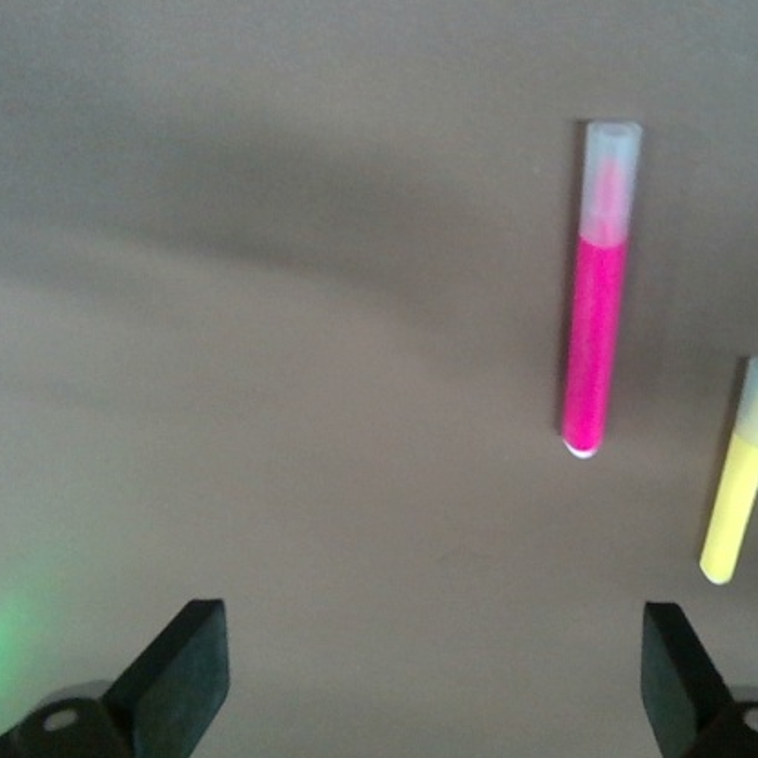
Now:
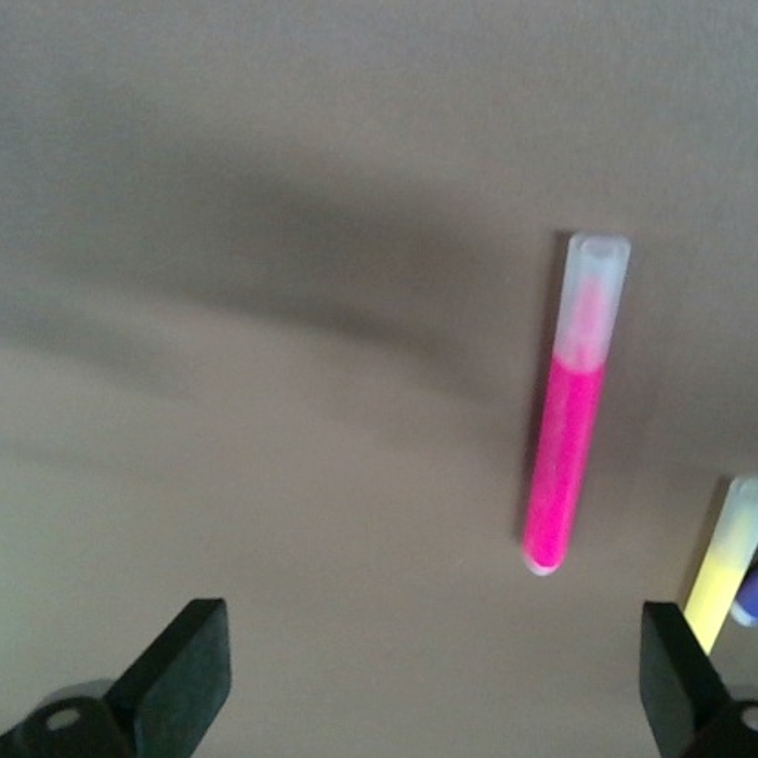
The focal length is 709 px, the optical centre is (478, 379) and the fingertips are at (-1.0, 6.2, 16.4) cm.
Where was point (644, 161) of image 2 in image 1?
[647, 49]
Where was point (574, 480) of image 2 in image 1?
[606, 359]
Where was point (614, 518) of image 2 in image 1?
[646, 396]
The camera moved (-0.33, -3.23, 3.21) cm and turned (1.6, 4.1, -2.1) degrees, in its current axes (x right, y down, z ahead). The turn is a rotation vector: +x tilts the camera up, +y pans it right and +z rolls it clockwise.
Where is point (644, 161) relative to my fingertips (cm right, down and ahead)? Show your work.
Match in image 1: (647, 49)
Lens distortion: small
Without the rotation = (647, 49) rotated by (-1.6, -4.1, 2.1) degrees = (604, 83)
Shift in y = 83 - 161 = -78 px
Pixels from centre = 83 - 379 = -296 px
Depth = (focal length * move down - pixels from centre * move ahead) / shift = (709 * (-3.23) - (-296) * 3.21) / (-78) = (-2290.07 - (-950.16)) / (-78) = -1339.91 / (-78) = 17.2 cm
Right of the camera = (x - centre x) * depth / focal length = (644 - 478) * 17.2 / 709 = 4.0 cm
Down from the camera = (y - centre y) * depth / focal length = (161 - 379) * 17.2 / 709 = -5.3 cm
From the fingertips = (right, down, depth) - fingertips = (4.0, -5.3, 17.2) - (-1.0, 6.2, 16.4) = (5.0, -11.5, 0.8) cm
Would the fingertips close on that exact spot? no
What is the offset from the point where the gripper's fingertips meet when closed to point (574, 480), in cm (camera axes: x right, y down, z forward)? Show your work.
Match in image 1: (606, 359)
Lens distortion: small
Without the rotation = (606, 359) rotated by (-1.6, -4.1, 2.1) degrees = (554, 383)
Shift in y = 383 - 480 = -97 px
Pixels from centre = 383 - 379 = 4 px
Depth = (focal length * move down - pixels from centre * move ahead) / shift = (709 * (-3.23) - 4 * 3.21) / (-97) = (-2290.07 - 12.84) / (-97) = -2302.91 / (-97) = 23.7 cm
Right of the camera = (x - centre x) * depth / focal length = (574 - 478) * 23.7 / 709 = 3.2 cm
Down from the camera = (y - centre y) * depth / focal length = (480 - 379) * 23.7 / 709 = 3.4 cm
From the fingertips = (right, down, depth) - fingertips = (3.2, 3.4, 23.7) - (-1.0, 6.2, 16.4) = (4.2, -2.8, 7.3) cm
Would the fingertips close on that exact spot? no
